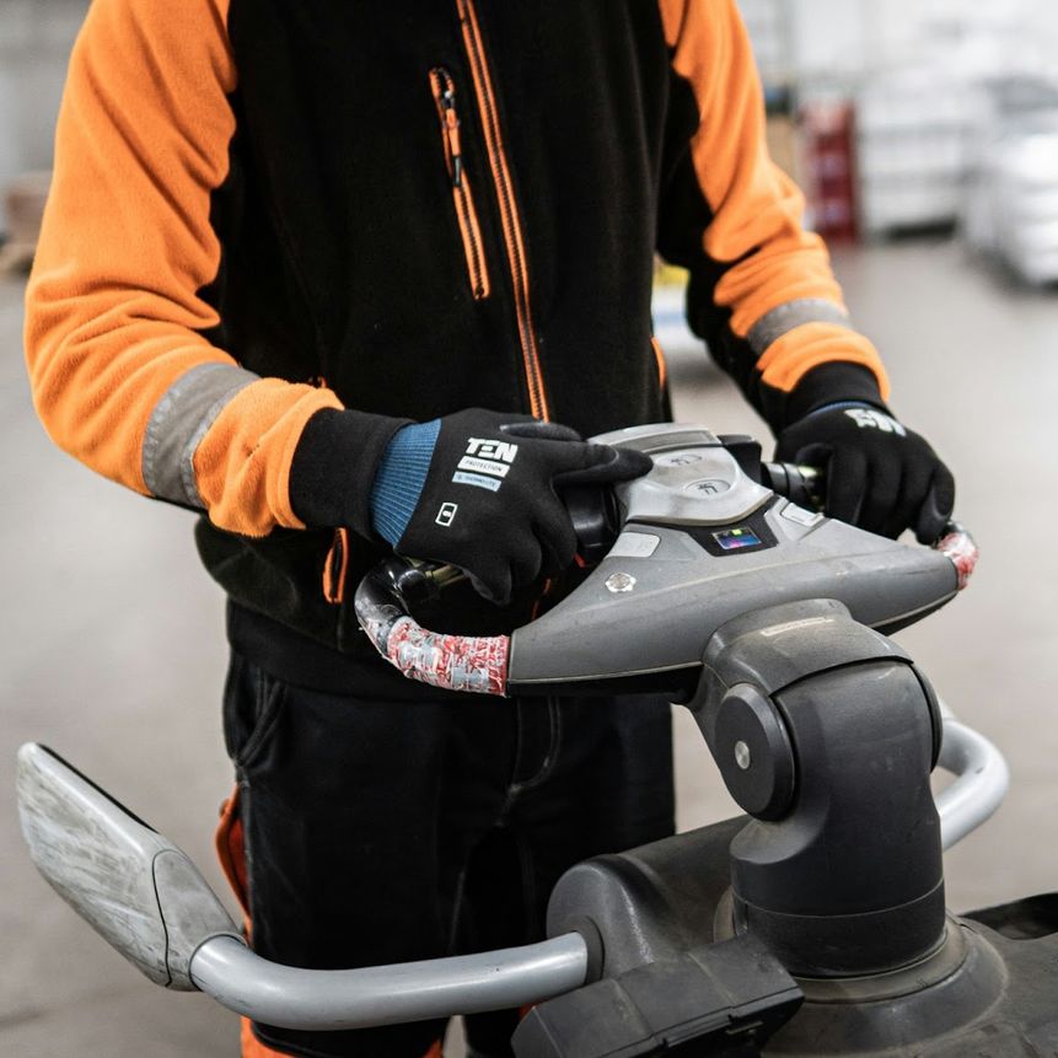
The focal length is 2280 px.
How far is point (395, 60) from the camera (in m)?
1.721
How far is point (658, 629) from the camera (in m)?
1.467
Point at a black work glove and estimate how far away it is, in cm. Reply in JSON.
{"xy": [492, 494], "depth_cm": 147.3}
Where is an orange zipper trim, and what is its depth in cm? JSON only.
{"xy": [460, 182], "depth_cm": 174.2}
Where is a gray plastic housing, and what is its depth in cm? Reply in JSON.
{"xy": [707, 585], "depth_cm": 147.7}
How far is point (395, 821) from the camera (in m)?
1.852
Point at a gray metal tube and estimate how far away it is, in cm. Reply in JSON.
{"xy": [386, 986], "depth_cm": 150.9}
